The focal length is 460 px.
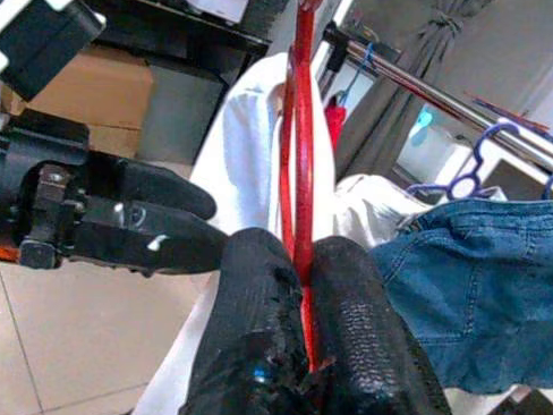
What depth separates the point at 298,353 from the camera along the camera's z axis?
6.5 cm

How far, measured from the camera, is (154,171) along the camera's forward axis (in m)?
0.228

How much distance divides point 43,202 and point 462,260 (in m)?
0.359

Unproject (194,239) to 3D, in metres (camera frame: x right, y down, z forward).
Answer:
(-0.035, 0.013, 0.191)

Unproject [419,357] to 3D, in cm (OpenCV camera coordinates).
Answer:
(2.1, 2.2, 6.8)

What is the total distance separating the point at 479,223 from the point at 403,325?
36.9cm

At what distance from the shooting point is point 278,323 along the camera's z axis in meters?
0.065

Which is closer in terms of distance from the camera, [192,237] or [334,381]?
[334,381]

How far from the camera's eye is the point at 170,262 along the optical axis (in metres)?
0.191

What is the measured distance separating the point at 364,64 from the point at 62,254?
1.867 ft

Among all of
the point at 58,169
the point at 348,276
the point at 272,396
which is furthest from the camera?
the point at 58,169

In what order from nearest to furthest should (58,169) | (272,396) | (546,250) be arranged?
(272,396) → (58,169) → (546,250)

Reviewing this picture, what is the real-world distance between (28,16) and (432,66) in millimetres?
1316

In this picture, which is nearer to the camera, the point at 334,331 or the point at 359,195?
the point at 334,331

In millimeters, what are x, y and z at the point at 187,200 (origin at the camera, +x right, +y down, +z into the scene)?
(-47, -4, 242)

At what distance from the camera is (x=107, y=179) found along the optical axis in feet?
0.710

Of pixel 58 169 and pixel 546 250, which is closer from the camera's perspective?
pixel 58 169

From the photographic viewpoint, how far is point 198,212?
0.248 m

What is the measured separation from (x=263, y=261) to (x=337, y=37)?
657mm

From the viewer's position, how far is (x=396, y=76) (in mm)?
606

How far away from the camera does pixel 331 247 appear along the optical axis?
3.58 inches

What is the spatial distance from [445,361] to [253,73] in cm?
33.7

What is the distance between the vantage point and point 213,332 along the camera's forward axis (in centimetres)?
6.6
